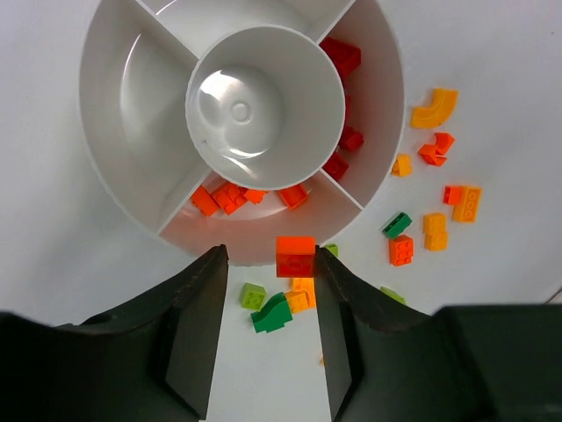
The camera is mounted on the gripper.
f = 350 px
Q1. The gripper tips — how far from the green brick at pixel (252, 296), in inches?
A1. Approximately 5.2 inches

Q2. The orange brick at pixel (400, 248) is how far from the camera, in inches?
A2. Approximately 11.4 inches

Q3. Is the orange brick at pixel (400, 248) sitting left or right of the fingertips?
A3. Right

